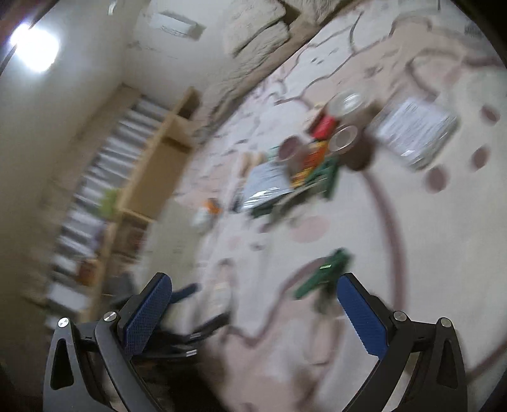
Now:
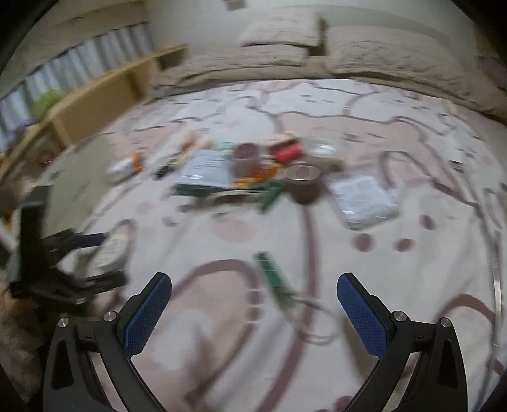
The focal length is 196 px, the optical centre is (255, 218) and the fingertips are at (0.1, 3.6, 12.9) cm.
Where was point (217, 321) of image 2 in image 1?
[311, 325]
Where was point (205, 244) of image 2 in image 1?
[290, 254]
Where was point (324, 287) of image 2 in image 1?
[409, 255]
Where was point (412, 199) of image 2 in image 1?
[460, 97]
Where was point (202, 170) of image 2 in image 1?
[261, 186]
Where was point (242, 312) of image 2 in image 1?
[329, 310]
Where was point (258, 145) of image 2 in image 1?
[296, 135]
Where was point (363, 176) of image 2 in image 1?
[402, 104]
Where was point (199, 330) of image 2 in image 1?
[299, 338]
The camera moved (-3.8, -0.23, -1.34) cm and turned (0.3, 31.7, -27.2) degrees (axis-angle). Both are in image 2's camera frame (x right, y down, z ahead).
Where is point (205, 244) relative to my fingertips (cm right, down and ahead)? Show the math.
Match in image 1: (290, 254)
Lens distortion: small
With the camera's turn undone = (290, 254) rotated by (-0.3, -31.7, 27.2) degrees = (158, 244)
Parallax in x = 158 - 205 = -47 px
Pixels from centre = 158 - 255 = -97 px
Depth = (focal length * move right - pixels from centre * move ahead) / parallax = (196 * (-3.8) - (-97) * (-1.34)) / (-47) = (-744.8 - 129.98) / (-47) = -874.78 / (-47) = 18.6 cm
Right of the camera = (x - centre x) * depth / focal length = (205 - 255) * 18.6 / 196 = -4.7 cm
Down from the camera = (y - centre y) * depth / focal length = (244 - 218) * 18.6 / 196 = 2.5 cm
From the fingertips = (right, down, depth) - fingertips = (-4.7, 2.5, 18.6) - (0.1, 3.6, 12.9) = (-4.8, -1.1, 5.7) cm
If I closed now, would that point be between the fingertips? no
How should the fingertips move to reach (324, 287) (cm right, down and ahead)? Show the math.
Match in image 1: (409, 255)
Lens distortion: too large to triangulate
Depth ~ 13.9 cm
Right of the camera ~ 5.3 cm
Down from the camera ~ 5.4 cm
From the fingertips = (right, down, depth) - fingertips = (5.3, 5.4, 13.9) - (0.1, 3.6, 12.9) = (5.2, 1.8, 1.0) cm
If I closed now, would that point be between the fingertips? no
